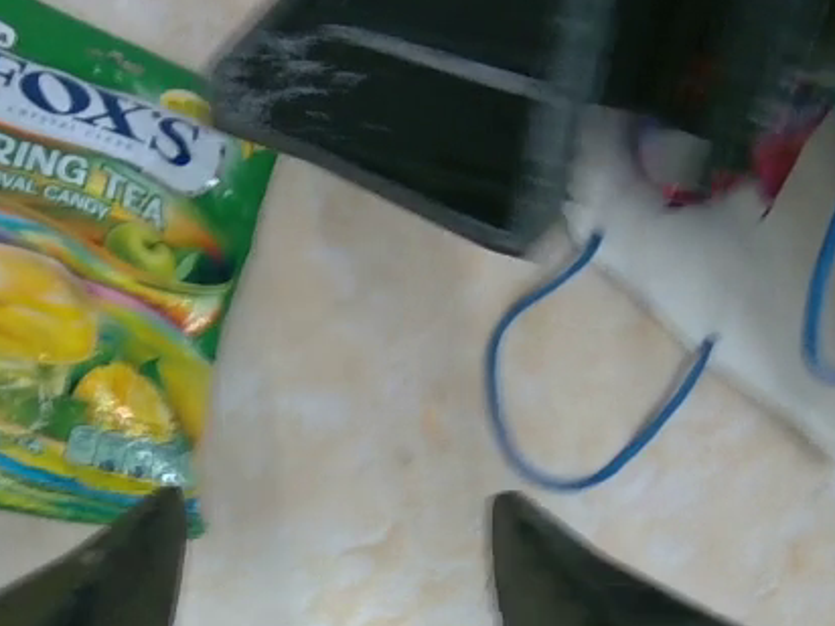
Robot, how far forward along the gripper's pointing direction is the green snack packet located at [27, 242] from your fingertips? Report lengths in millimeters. 101
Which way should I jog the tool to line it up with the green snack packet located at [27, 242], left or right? left
